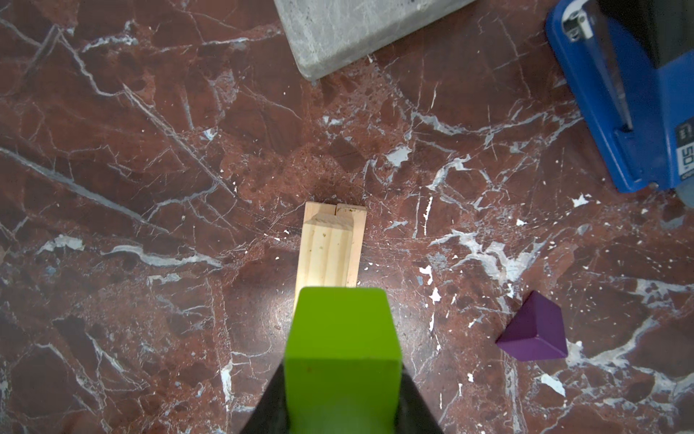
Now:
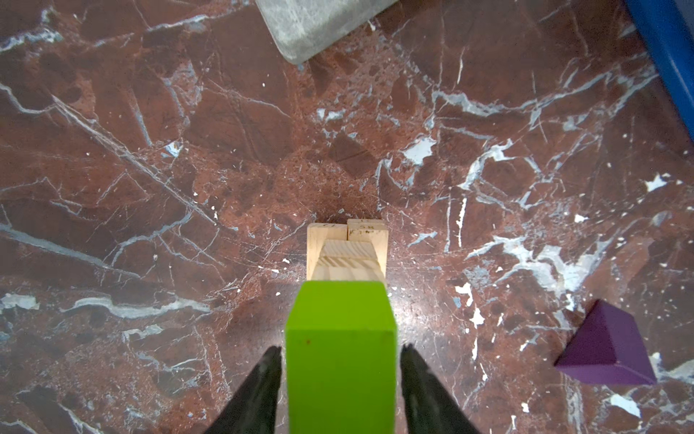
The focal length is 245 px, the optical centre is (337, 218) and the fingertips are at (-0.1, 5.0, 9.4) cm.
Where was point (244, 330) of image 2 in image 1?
[246, 286]
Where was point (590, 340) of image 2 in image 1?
[525, 325]
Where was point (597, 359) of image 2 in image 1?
[530, 341]
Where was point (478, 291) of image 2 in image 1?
[437, 273]
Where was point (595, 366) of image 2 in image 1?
[528, 346]
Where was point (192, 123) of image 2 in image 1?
[226, 116]
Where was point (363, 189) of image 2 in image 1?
[352, 181]
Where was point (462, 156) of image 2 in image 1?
[431, 164]
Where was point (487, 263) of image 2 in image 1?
[446, 251]
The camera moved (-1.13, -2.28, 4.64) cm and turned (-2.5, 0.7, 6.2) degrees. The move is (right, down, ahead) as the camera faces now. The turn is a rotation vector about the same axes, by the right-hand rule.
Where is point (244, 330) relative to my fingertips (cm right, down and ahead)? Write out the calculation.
In image 1: (246, 286)
Lens distortion: small
Corrected for the turn = (246, 286) rotated by (2.5, -0.7, -6.2) degrees = (251, 284)
Parallax in y = 284 - 330 = -46 px
Pixels from centre = 284 - 218 = 66 px
Depth = (focal length * move down - pixels from centre * move ahead) / parallax = (245 * (-2.28) - 66 * 4.64) / (-46) = (-558.6 - 306.24) / (-46) = -864.84 / (-46) = 18.8 cm
Right of the camera ≈ -7.1 cm
Down from the camera ≈ 8.1 cm
Offset = (right, down, depth) - fingertips = (-7.1, 8.1, 18.8) - (-0.1, 5.0, 9.4) = (-7.0, 3.1, 9.4) cm
Is that point where the fingertips would close? no
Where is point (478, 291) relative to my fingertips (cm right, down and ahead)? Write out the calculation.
In image 1: (437, 273)
Lens distortion: small
Corrected for the turn = (437, 273) rotated by (2.5, -0.7, -6.2) degrees = (437, 251)
Parallax in x = 437 - 478 = -41 px
Pixels from centre = 437 - 337 = 100 px
Depth = (focal length * move right - pixels from centre * move ahead) / parallax = (245 * (-1.13) - 100 * 4.64) / (-41) = (-276.85 - 464) / (-41) = -740.85 / (-41) = 18.1 cm
Right of the camera ≈ 10.4 cm
Down from the camera ≈ 5.1 cm
Offset = (right, down, depth) - fingertips = (10.4, 5.1, 18.1) - (-0.1, 5.0, 9.4) = (10.5, 0.1, 8.7) cm
Is that point where the fingertips would close? no
